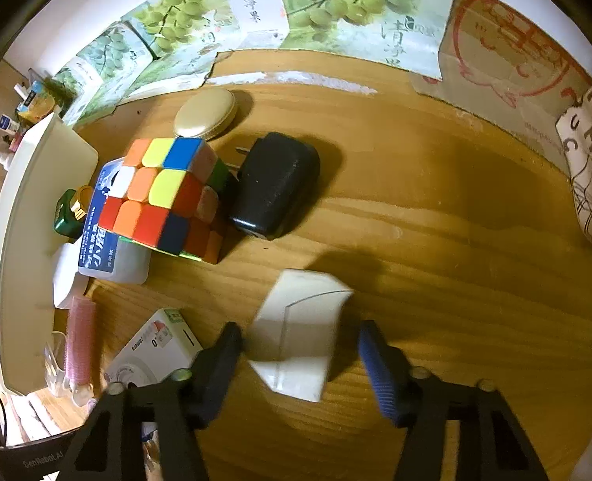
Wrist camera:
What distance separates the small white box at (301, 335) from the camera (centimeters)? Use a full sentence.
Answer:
The distance from the camera to the small white box at (301, 335) is 10.0 centimeters.
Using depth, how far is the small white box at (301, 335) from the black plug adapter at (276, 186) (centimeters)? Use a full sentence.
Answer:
The black plug adapter at (276, 186) lies at a distance from the small white box at (301, 335) of about 7.3 centimeters.
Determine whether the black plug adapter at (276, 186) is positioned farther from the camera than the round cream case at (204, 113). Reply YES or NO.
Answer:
NO
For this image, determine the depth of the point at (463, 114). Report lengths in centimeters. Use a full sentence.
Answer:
The range from the camera to the point at (463, 114) is 14.2 centimeters.
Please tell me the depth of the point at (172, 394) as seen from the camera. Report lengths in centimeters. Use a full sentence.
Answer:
The depth of the point at (172, 394) is 5.7 centimeters.
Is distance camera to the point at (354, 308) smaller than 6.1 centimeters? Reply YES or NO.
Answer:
NO
